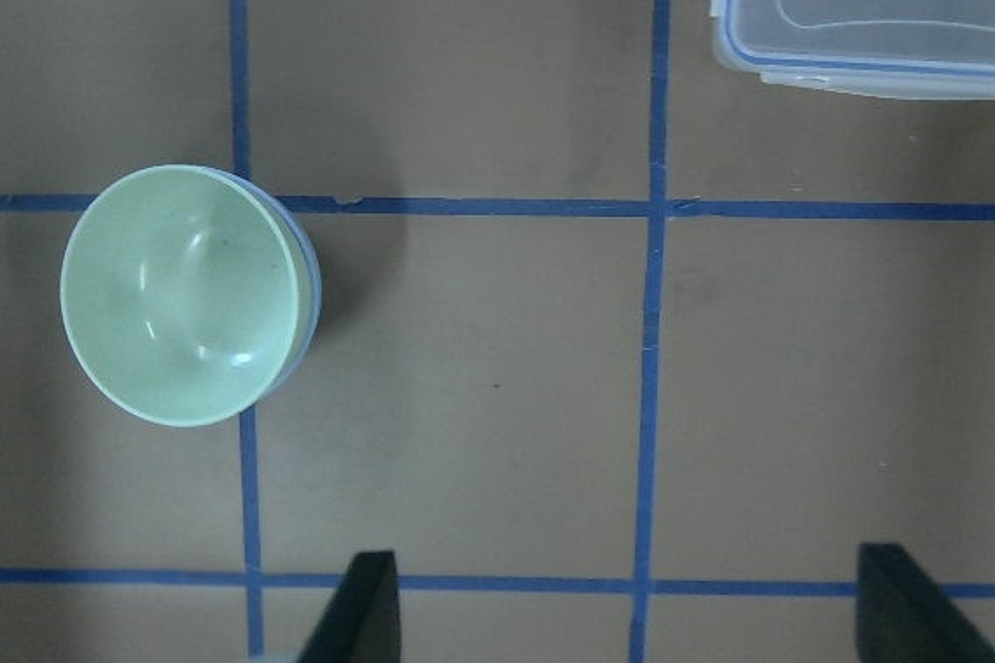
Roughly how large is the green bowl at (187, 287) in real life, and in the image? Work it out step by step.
Physical size ≈ 13.7 cm
Edge pixels: (94, 201), (277, 384)
Size in the image = √((277 − 94)² + (384 − 201)²) = 259 px
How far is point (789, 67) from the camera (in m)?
0.398
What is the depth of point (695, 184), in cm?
47.9
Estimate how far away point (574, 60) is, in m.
0.470
